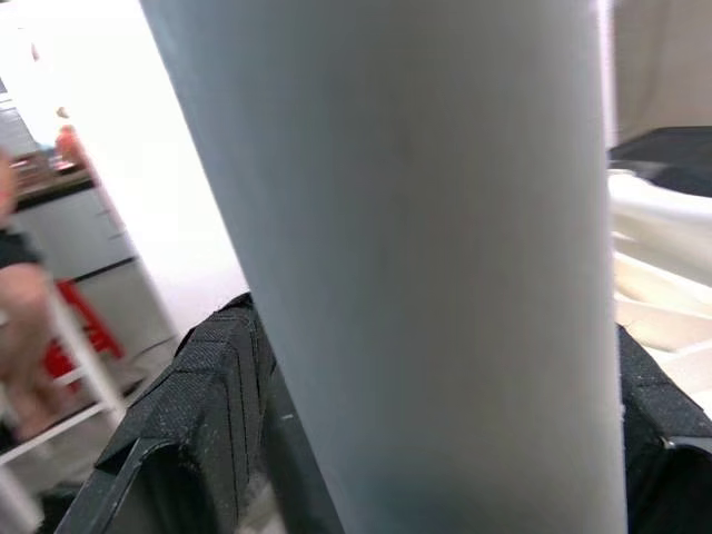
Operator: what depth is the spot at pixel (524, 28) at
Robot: Looks like 37mm.
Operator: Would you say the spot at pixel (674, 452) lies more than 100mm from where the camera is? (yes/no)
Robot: No.
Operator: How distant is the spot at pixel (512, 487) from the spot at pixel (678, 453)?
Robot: Just about 23mm.
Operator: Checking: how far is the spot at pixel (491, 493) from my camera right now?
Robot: It's roughly 55mm from the lens.
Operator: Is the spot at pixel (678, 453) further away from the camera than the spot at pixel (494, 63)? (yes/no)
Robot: Yes.
